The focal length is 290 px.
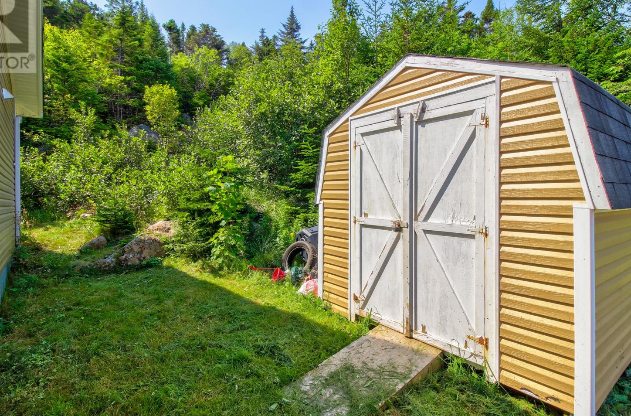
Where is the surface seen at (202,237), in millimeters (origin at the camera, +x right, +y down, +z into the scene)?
(-2541, 666, 6471)

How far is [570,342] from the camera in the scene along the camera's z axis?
84.1 inches

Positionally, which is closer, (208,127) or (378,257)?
(378,257)

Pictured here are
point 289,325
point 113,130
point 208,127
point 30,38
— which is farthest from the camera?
point 113,130

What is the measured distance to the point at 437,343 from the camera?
9.68 feet

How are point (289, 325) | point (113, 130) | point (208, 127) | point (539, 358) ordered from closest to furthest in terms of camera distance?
1. point (539, 358)
2. point (289, 325)
3. point (208, 127)
4. point (113, 130)

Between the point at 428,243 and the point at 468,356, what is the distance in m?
1.05

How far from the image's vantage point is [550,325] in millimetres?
2228

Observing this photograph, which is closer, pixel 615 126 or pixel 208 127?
pixel 615 126

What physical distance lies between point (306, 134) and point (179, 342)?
27.4ft

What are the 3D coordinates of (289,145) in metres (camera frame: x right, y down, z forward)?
(-0.94, -2.20, 10.35)

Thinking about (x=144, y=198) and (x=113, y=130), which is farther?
(x=113, y=130)

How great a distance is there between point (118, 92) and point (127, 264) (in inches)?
786

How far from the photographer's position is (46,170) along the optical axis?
8.93 m

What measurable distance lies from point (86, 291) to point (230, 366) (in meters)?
3.36

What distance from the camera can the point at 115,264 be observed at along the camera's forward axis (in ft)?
19.1

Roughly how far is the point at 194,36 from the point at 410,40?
4041 cm

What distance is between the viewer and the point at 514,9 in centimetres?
1895

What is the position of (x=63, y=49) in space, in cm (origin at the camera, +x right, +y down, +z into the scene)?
(-1428, -893, 1600)

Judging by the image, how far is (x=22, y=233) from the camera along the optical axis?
6.70 meters

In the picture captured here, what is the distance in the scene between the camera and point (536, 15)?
14.3m

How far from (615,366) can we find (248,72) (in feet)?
57.0

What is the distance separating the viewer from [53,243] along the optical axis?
660 centimetres
